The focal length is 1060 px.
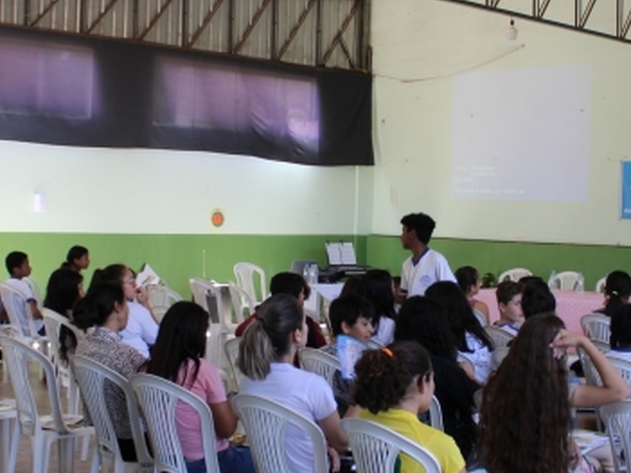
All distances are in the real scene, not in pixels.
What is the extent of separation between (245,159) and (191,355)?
929 cm

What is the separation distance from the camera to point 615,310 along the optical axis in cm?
467

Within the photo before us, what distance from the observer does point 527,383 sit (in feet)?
11.5

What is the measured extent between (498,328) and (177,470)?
7.04ft

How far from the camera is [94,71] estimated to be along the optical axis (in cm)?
1198

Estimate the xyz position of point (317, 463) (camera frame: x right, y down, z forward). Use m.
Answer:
(0.01, 0.76, 3.60)

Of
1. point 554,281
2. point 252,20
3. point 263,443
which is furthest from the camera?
point 252,20

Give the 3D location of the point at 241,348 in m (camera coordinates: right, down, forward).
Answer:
(-0.28, 0.42, 4.06)

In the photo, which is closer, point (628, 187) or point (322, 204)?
point (628, 187)

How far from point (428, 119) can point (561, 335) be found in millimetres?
9797

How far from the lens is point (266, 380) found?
4008 mm

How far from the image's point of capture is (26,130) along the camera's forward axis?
1159 cm

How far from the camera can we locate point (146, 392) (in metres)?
4.06

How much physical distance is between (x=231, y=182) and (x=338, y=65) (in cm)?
217

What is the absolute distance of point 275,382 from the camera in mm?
3980

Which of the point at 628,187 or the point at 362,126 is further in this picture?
the point at 362,126

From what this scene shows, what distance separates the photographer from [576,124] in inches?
465

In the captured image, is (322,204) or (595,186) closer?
(595,186)

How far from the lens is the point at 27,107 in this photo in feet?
38.0

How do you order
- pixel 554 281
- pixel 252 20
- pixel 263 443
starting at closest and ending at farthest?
pixel 263 443
pixel 554 281
pixel 252 20

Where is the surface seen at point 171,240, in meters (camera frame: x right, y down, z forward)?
(-1.71, 0.04, 12.75)

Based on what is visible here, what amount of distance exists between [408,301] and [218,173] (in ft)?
29.2

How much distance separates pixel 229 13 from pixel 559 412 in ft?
33.5
